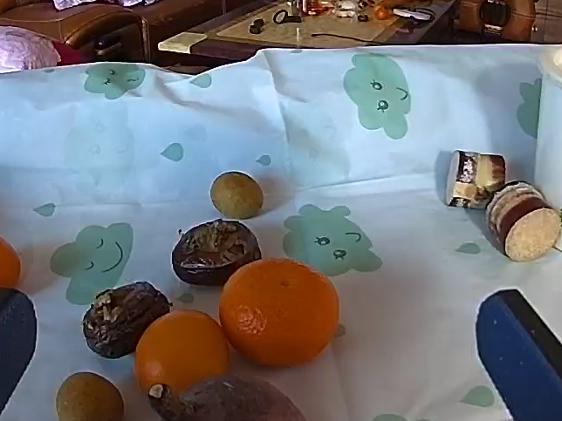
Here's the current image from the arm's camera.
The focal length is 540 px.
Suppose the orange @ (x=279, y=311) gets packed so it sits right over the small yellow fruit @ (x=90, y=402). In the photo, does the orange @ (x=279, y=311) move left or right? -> left
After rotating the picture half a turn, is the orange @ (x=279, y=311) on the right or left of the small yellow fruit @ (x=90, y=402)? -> left
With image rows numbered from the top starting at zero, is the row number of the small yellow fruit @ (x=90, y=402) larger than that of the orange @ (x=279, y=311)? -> yes
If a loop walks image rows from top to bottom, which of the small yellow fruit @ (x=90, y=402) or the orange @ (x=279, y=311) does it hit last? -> the small yellow fruit
